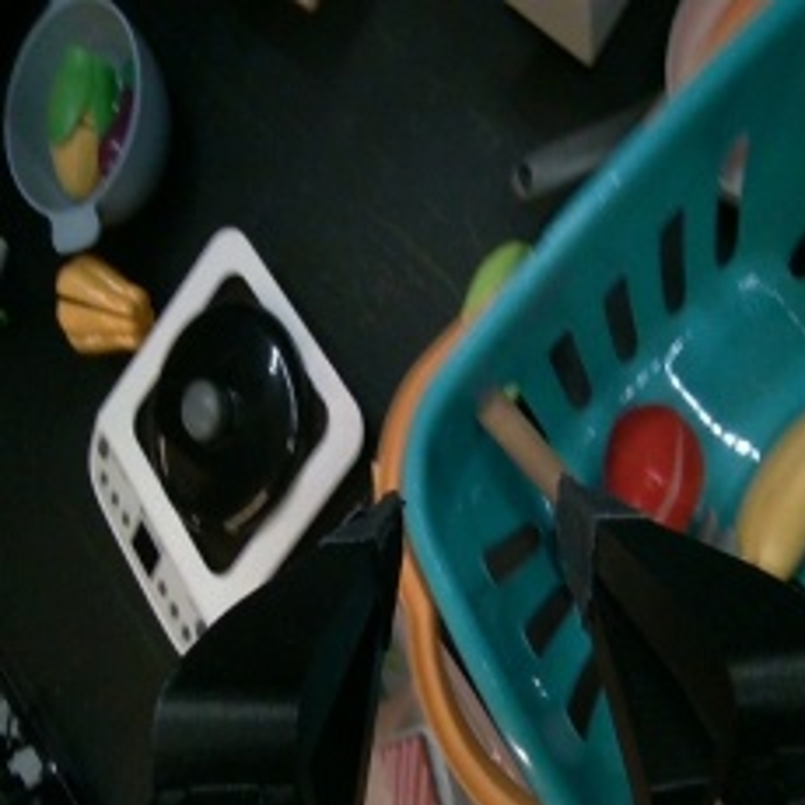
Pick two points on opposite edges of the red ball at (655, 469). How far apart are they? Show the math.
Physical size: about 4.4 cm
Edge pixels: (607, 469), (701, 469)
Apparent size = 701 - 607 = 94 px
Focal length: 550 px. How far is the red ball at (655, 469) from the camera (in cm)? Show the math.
Distance = focal length * physical size / apparent size = 550 * 4.4 / 94 = 25.7 cm
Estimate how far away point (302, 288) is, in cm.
37.4
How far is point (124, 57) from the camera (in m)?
0.406
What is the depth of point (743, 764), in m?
0.071
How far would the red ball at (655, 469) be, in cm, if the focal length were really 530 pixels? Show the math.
Distance = focal length * physical size / apparent size = 530 * 4.4 / 94 = 24.8 cm
